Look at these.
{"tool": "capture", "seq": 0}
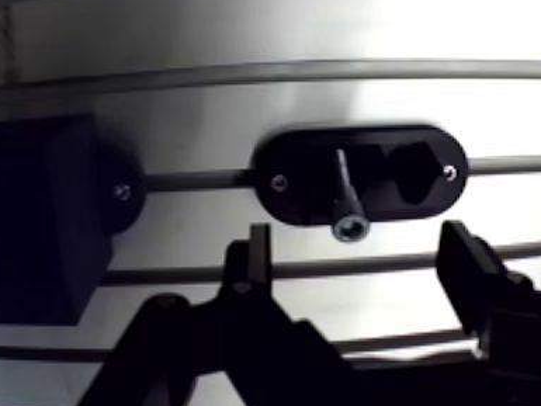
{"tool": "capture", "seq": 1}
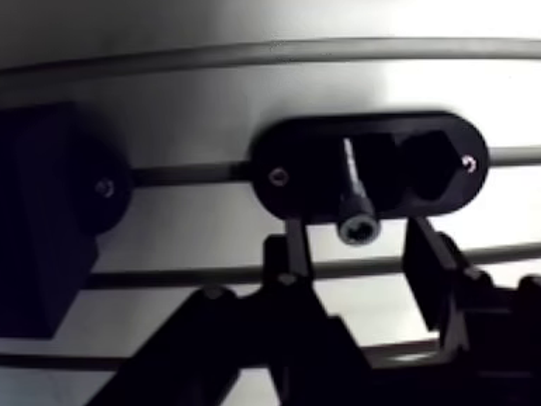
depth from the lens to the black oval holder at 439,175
Roughly 197 millimeters from the viewpoint.
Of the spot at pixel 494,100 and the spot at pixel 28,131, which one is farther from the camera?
The spot at pixel 494,100 is further away.
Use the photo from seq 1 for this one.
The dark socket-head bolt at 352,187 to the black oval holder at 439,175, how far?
About 34 millimeters.
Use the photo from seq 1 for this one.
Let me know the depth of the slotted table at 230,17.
Its depth is about 210 millimeters.
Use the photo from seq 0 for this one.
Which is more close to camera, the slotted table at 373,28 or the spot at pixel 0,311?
It looks like the spot at pixel 0,311 is nearer.
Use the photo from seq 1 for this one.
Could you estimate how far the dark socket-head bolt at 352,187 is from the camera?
197 millimeters from the camera.
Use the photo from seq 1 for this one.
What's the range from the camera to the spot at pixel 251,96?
About 222 millimeters.
